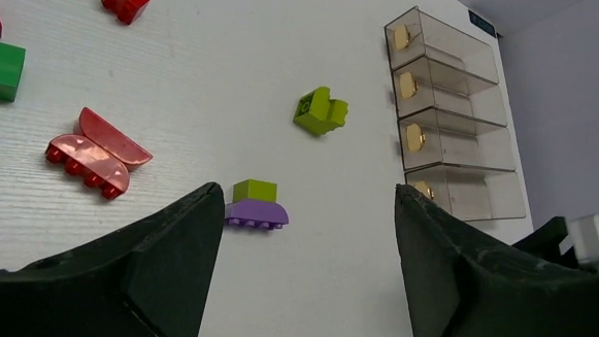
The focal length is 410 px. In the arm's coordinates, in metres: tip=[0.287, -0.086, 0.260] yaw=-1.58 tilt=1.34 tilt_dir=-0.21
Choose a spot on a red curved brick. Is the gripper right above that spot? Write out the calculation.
Red curved brick: pixel (93, 154)
Going straight down, the gripper lands at: (117, 254)
Error right in the picture ≈ -0.039 m
Error up in the picture ≈ 0.069 m
Picture right, in the arm's axes = (cos(yaw), sin(yaw)) = (cos(-1.58), sin(-1.58)) = (-0.009, -1.000)
Picture up, in the arm's axes = (-sin(yaw), cos(yaw)) = (1.000, -0.009)
Move = error right * picture right + error up * picture up = -0.039 * (-0.009, -1.000) + 0.069 * (1.000, -0.009) = (0.069, 0.038) m
Goal = tip + move = (0.287, -0.086) + (0.069, 0.038) = (0.356, -0.048) m
Length of the move = sqrt(0.069^2 + 0.038^2) = 0.079 m
Lined up (within 0.02 m)? 0.079 >= 0.02, so no
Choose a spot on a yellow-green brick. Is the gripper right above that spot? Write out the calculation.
Yellow-green brick: pixel (321, 111)
Going straight down, the gripper lands at: (117, 254)
Error right in the picture ≈ 0.177 m
Error up in the picture ≈ 0.172 m
Picture right, in the arm's axes = (cos(yaw), sin(yaw)) = (cos(-1.58), sin(-1.58)) = (-0.009, -1.000)
Picture up, in the arm's axes = (-sin(yaw), cos(yaw)) = (1.000, -0.009)
Move = error right * picture right + error up * picture up = 0.177 * (-0.009, -1.000) + 0.172 * (1.000, -0.009) = (0.170, -0.179) m
Goal = tip + move = (0.287, -0.086) + (0.170, -0.179) = (0.457, -0.265) m
Length of the move = sqrt(0.170^2 + (-0.179)^2) = 0.247 m
Lined up (within 0.02 m)? 0.247 >= 0.02, so no
